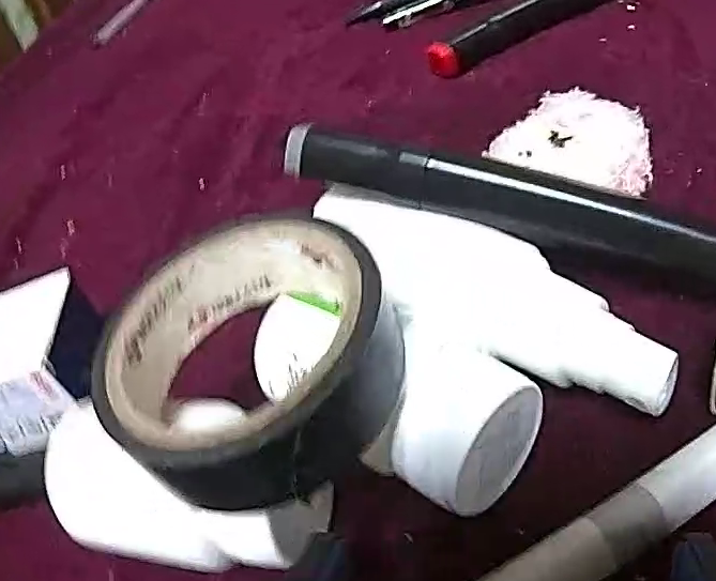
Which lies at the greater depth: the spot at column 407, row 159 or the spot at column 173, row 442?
spot at column 407, row 159
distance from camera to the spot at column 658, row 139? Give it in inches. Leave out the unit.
7.7
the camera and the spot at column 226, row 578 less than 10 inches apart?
Yes
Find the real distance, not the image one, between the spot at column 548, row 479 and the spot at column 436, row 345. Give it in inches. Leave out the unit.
1.5
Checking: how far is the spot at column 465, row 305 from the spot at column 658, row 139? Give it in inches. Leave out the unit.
4.2
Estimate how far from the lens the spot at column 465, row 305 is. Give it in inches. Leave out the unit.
5.5
